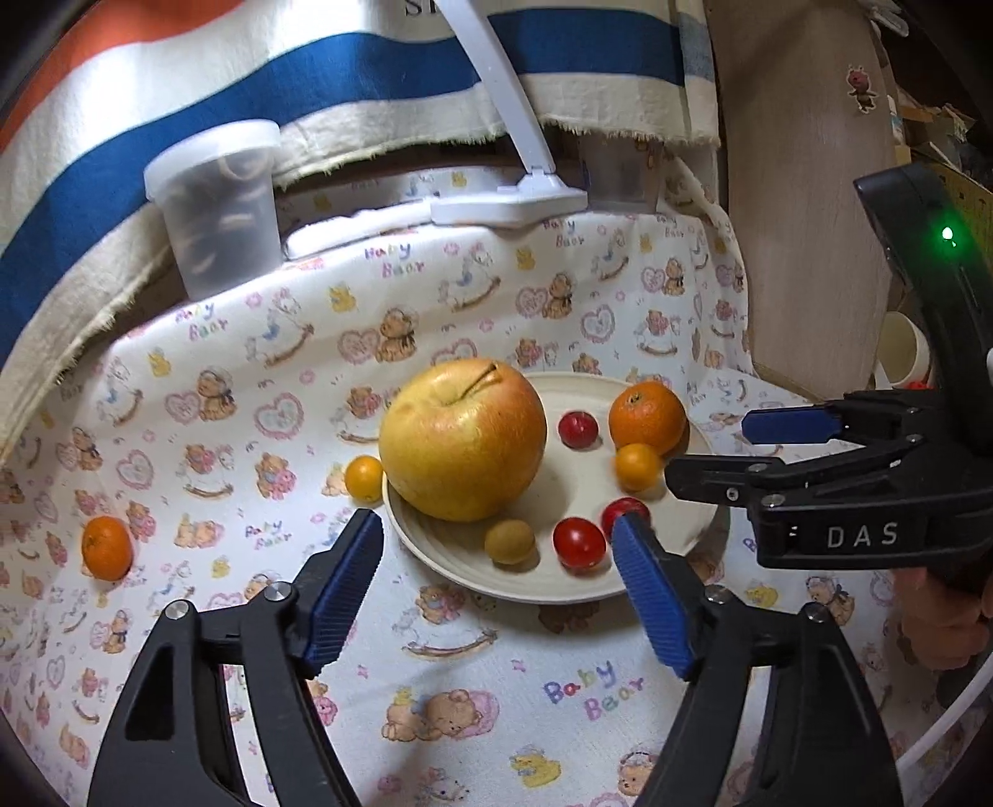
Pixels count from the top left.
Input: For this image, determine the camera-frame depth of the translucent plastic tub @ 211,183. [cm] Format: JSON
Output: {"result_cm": 15}
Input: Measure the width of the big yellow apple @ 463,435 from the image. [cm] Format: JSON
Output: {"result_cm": 8}
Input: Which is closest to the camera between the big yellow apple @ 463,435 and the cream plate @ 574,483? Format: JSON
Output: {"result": "big yellow apple"}
